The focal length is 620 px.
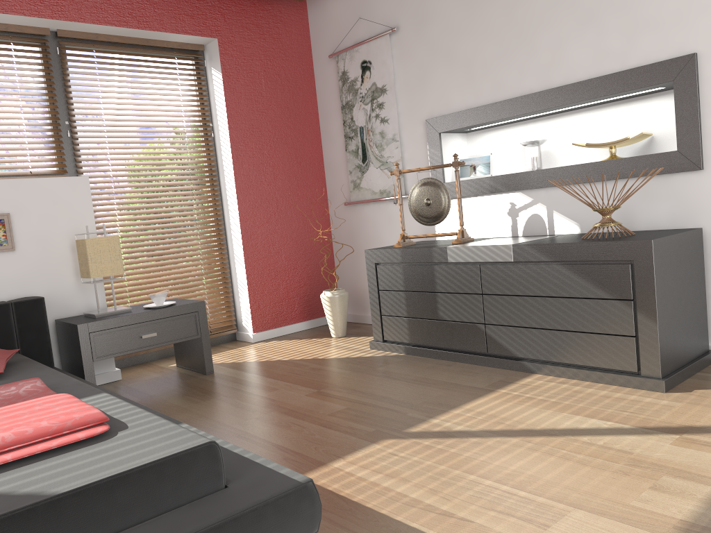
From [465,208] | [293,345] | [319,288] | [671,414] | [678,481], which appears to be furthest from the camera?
[319,288]

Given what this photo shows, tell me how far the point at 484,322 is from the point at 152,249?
2241 mm

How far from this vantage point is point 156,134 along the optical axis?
4.09 meters

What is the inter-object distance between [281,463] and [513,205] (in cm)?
209

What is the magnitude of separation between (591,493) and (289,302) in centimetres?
310

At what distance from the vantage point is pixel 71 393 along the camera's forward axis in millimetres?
2150

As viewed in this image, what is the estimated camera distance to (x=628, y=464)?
1.84m

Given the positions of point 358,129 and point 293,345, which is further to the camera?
point 358,129

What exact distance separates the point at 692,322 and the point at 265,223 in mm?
2795

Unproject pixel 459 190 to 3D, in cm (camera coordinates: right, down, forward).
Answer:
(58, -42, 343)

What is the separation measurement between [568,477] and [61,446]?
4.61ft

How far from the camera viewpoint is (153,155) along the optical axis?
413cm

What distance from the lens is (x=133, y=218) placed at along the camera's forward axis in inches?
157

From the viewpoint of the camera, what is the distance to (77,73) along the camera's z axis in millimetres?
3745

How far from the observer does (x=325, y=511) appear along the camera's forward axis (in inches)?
68.8

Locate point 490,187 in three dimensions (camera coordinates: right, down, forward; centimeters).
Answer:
(79, -46, 360)

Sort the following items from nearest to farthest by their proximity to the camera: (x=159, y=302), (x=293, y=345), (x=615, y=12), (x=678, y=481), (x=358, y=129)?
(x=678, y=481)
(x=615, y=12)
(x=159, y=302)
(x=293, y=345)
(x=358, y=129)

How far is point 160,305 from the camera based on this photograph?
11.4 feet

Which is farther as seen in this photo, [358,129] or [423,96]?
[358,129]

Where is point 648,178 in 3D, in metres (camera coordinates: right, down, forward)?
(1.39, -0.42, 2.93)

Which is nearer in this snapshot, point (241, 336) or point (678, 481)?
point (678, 481)

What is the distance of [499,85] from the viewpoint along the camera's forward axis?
348 centimetres

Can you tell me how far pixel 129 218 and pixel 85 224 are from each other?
0.46 meters
